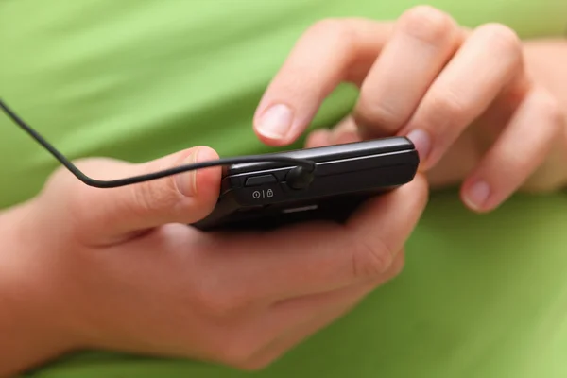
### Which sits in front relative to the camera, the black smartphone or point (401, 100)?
the black smartphone

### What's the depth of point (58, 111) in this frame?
around 33.4 cm

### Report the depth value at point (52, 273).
around 31.6 cm

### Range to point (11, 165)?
around 33.4 cm

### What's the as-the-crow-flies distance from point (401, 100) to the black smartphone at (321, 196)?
around 6.8 cm

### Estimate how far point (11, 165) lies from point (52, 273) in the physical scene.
around 4.7 cm

